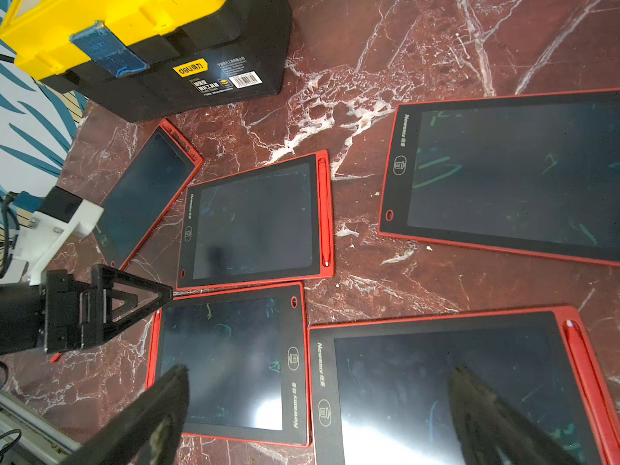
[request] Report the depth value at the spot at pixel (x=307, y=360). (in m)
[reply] 0.266 metres
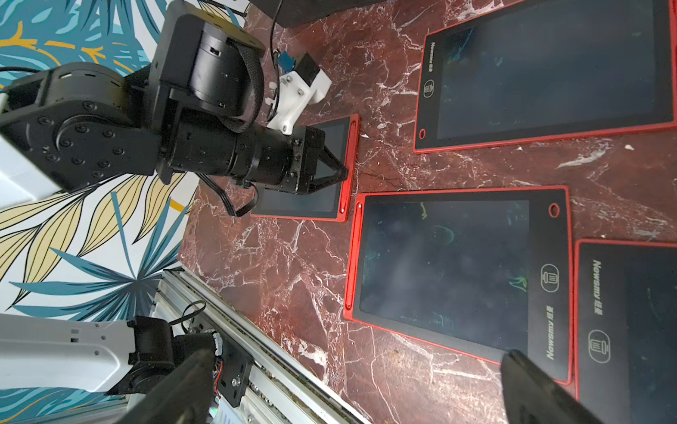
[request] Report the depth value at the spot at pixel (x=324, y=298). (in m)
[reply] 0.387 metres
